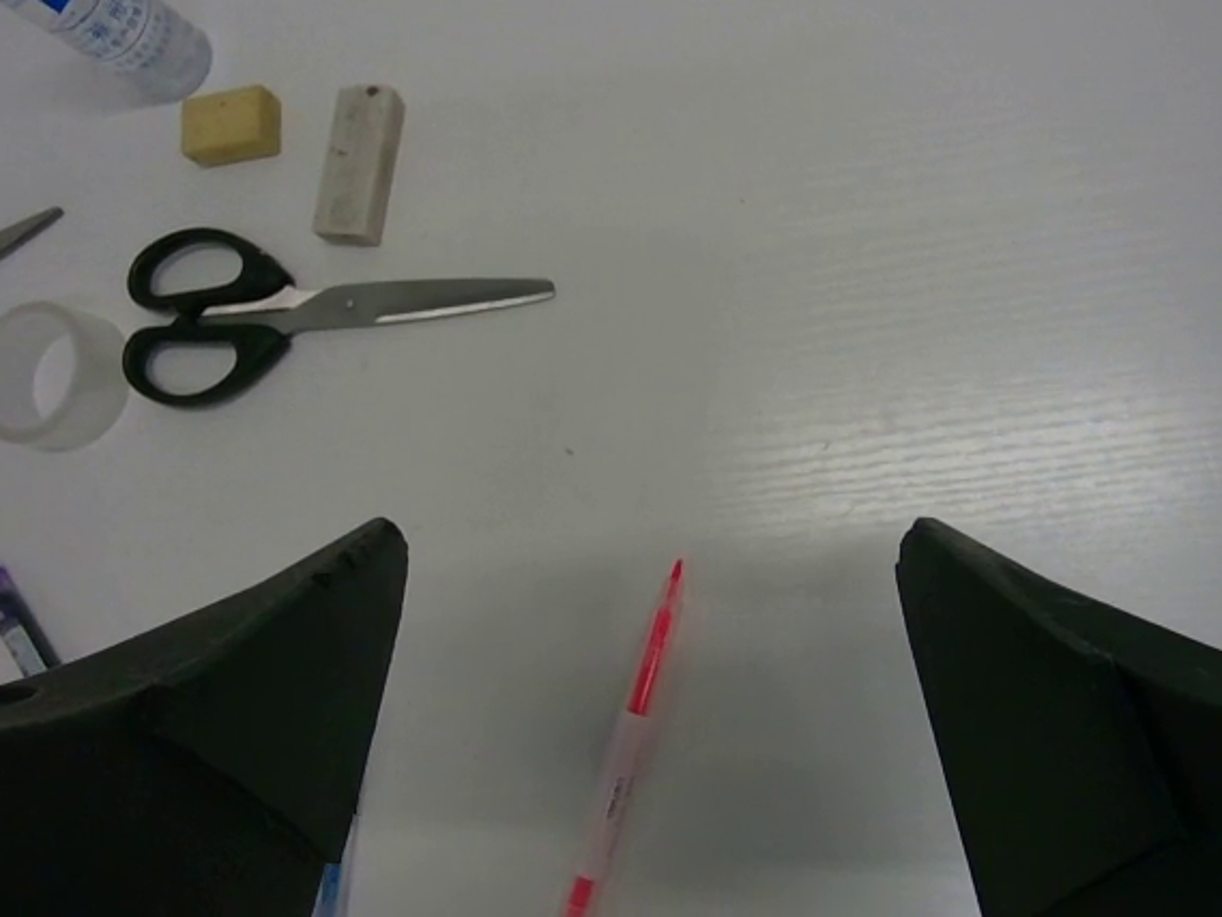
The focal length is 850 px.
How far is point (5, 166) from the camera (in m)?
0.330
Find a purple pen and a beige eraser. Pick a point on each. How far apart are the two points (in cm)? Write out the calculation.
Purple pen: pixel (9, 610), depth ≈ 29.2 cm
Beige eraser: pixel (237, 123), depth ≈ 29.7 cm
Offset across the image ≈ 18.9 cm
Depth offset = 29.7 - 29.2 = 0.5 cm
Straight-line distance = √(offset across the image² + depth offset²) = √(18.9² + 0.5²) = 18.9 cm
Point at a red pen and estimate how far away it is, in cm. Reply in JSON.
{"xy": [634, 724], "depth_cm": 24.4}
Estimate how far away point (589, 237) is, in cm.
27.4
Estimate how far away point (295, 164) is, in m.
0.302
